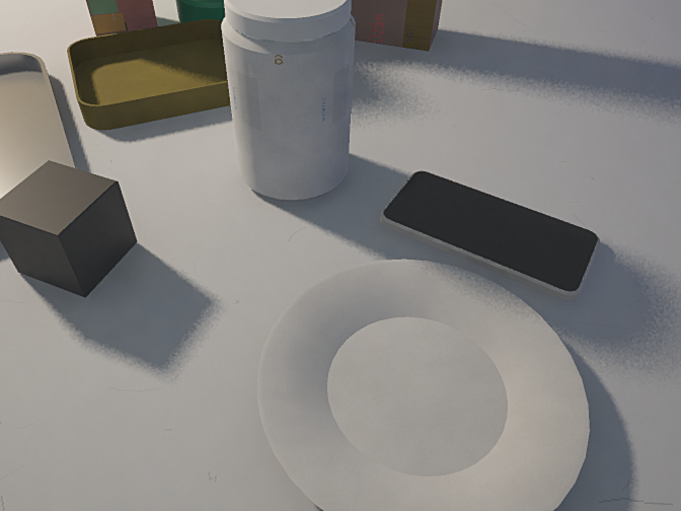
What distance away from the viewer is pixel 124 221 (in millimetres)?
374

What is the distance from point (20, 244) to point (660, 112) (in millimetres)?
547

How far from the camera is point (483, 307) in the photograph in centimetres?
35.1

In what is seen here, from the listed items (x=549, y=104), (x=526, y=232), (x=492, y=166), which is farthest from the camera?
(x=549, y=104)

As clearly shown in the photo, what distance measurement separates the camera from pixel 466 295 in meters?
0.36

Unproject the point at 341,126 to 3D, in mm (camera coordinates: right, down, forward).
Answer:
(0, -92, 401)

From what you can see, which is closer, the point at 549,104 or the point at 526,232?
the point at 526,232

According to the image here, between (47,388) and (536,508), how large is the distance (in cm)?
26.4

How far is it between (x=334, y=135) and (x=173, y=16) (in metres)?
0.37

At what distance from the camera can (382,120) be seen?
0.51 meters

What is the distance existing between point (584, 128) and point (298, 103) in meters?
0.29

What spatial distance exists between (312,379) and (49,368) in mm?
154

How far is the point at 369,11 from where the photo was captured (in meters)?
0.60

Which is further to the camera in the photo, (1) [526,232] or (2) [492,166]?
(2) [492,166]

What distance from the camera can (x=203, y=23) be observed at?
59.7 cm

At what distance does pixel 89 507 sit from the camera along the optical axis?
0.27 m

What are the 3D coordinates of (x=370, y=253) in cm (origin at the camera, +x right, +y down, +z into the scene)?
(2.1, -0.1, 39.6)

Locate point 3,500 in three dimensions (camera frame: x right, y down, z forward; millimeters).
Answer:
(-165, 120, 271)

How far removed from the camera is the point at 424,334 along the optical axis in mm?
345

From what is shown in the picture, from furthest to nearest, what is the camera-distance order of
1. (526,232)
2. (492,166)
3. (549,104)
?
(549,104) > (492,166) > (526,232)

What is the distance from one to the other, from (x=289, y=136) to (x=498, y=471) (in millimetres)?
242

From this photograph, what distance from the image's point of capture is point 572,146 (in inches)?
19.43
